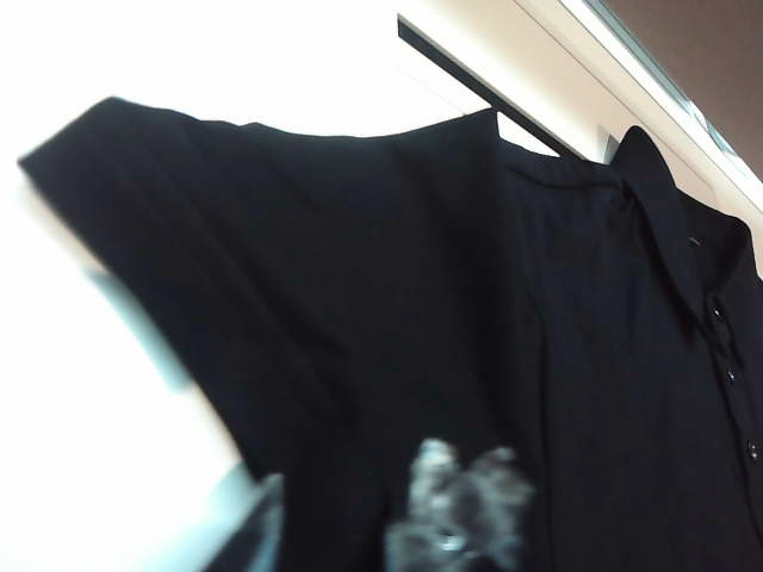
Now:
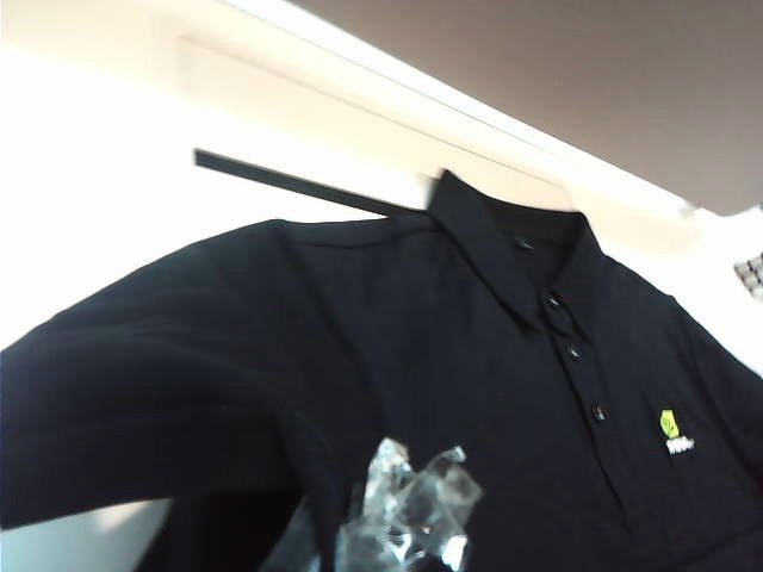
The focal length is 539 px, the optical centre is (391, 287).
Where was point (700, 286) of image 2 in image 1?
out of view
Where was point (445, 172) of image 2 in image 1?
[632, 129]
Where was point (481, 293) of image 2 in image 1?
[654, 280]
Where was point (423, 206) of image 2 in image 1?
[602, 163]
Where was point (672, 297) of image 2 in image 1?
out of view
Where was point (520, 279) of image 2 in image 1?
[691, 275]
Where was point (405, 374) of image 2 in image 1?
[588, 354]
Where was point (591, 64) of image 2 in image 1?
out of view
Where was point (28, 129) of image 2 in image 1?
out of view
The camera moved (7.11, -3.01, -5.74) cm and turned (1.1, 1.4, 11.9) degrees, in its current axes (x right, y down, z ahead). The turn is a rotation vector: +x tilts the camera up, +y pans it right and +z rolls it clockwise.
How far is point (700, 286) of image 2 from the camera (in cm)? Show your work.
In image 1: out of view, so can't triangulate
Estimated depth: about 62.8 cm
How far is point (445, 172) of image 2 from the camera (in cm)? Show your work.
In image 1: (632, 129)
Lens distortion: small
Corrected for the turn = (632, 129) rotated by (-1.1, -1.4, -11.9) degrees = (579, 97)
Parallax in x = 579 - 445 = 134 px
Pixels from centre = 579 - 391 = 188 px
Depth = (focal length * move right - pixels from centre * move ahead) / parallax = (539 * 7.11 - 188 * (-5.74)) / 134 = (3832.29 - (-1079.12)) / 134 = 4911.41 / 134 = 36.7 cm
